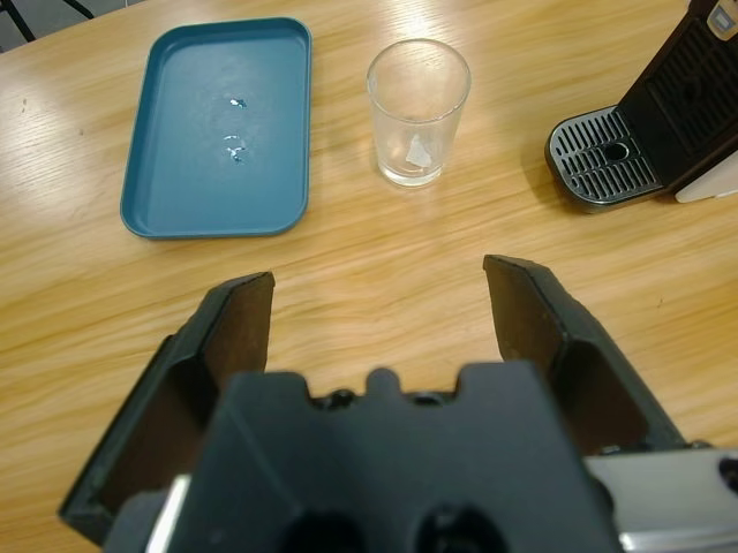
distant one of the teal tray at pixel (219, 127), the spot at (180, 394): teal tray at pixel (219, 127)
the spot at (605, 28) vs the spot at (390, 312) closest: spot at (390, 312)
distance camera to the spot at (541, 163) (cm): 30.9
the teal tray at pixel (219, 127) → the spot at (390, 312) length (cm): 24.6
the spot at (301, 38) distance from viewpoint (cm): 34.9
